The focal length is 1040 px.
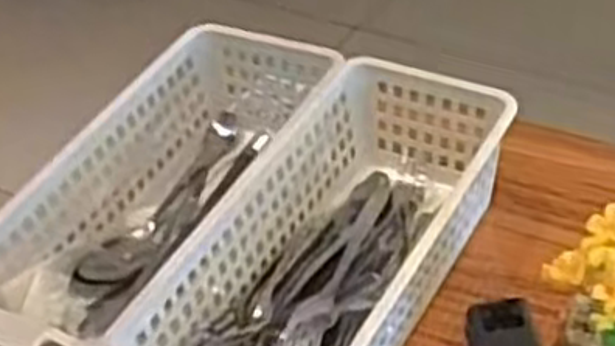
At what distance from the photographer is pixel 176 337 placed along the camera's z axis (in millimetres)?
589

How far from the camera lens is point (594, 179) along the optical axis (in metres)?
0.730

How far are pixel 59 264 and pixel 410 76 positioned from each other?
0.256 metres

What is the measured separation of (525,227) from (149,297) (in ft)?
0.879

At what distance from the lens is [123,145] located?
709mm

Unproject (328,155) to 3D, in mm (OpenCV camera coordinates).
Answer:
(14, -11, 699)

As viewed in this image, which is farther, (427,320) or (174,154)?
(174,154)

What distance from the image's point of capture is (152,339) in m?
0.574

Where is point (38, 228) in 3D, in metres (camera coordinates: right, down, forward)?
(-0.164, 0.035, 0.650)

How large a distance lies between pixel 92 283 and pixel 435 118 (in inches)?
9.77

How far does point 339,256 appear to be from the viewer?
659mm

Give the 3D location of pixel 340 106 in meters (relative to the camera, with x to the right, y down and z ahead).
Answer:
(0.023, -0.045, 0.703)

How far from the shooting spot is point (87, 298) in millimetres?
670

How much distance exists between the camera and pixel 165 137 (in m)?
0.745

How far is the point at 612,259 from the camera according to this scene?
0.492 meters

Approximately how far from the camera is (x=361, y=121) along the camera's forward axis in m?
0.719

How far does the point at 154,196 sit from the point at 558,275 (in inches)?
13.41

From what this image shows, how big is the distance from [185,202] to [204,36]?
12.0 centimetres

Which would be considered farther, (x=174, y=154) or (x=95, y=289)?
(x=174, y=154)

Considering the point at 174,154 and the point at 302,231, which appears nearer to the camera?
the point at 302,231

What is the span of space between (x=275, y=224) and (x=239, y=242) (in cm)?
3.9
